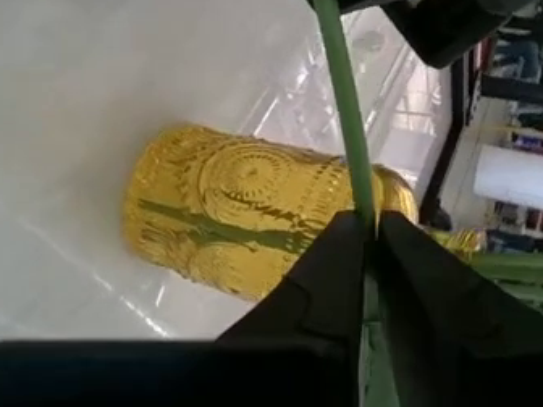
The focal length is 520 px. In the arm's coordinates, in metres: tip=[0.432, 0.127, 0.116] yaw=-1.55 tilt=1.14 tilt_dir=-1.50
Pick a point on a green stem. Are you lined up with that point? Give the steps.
Green stem: at (351, 121)
Where the gripper would land if it went straight down: (7, 159)
Error right in the picture ~ -0.001 m
Error up in the picture ~ 0.024 m
Picture right, in the arm's axes = (cos(yaw), sin(yaw)) = (cos(-1.55), sin(-1.55)) = (0.021, -1.000)
Picture up, in the arm's axes = (-sin(yaw), cos(yaw)) = (1.000, 0.021)
Move = error right * picture right + error up * picture up = -0.001 * (0.021, -1.000) + 0.024 * (1.000, 0.021) = (0.024, 0.002) m
Goal = tip + move = (0.432, 0.127) + (0.024, 0.002) = (0.456, 0.129) m
Distance to move = sqrt(0.024**2 + 0.002**2) = 0.024 m
Lined up (within 0.02 m)? 0.024 >= 0.02, so no
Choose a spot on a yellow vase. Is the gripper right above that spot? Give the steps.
Yellow vase: at (236, 197)
Where the gripper would land if it went straight down: (7, 159)
Error right in the picture ~ 0.053 m
Error up in the picture ~ -0.025 m
Picture right, in the arm's axes = (cos(yaw), sin(yaw)) = (cos(-1.55), sin(-1.55)) = (0.021, -1.000)
Picture up, in the arm's axes = (-sin(yaw), cos(yaw)) = (1.000, 0.021)
Move = error right * picture right + error up * picture up = 0.053 * (0.021, -1.000) + (-0.025) * (1.000, 0.021) = (-0.024, -0.054) m
Goal = tip + move = (0.432, 0.127) + (-0.024, -0.054) = (0.408, 0.073) m
Distance to move = sqrt((-0.024)**2 + (-0.054)**2) = 0.059 m
Lined up (within 0.02 m)? 0.059 >= 0.02, so no
